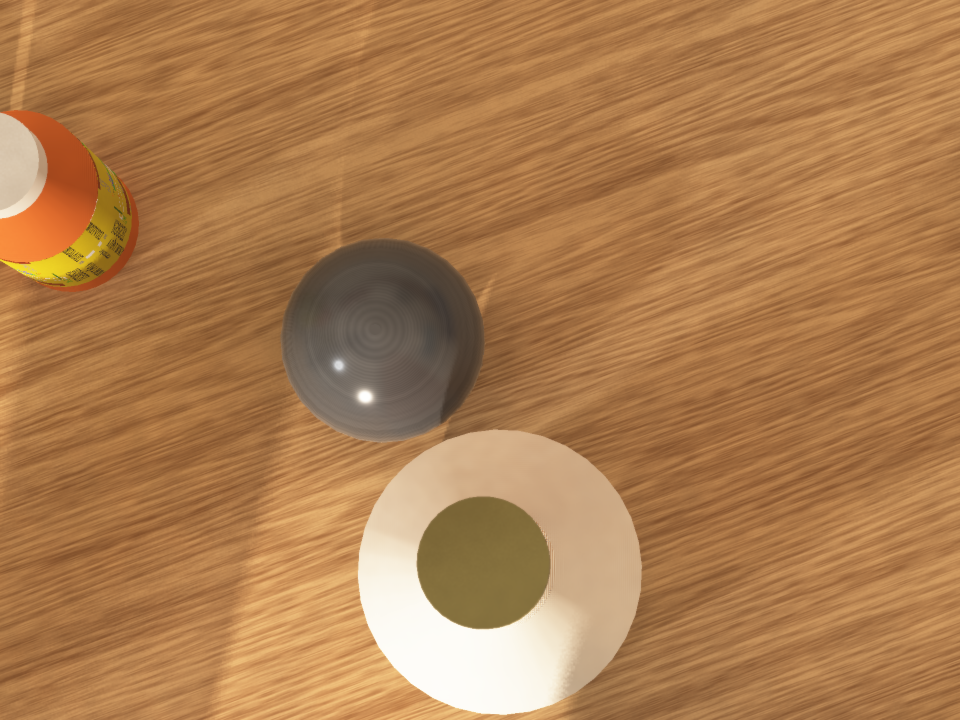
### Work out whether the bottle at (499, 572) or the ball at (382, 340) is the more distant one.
the ball

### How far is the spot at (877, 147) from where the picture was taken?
~919 millimeters

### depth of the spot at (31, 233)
~825 millimeters

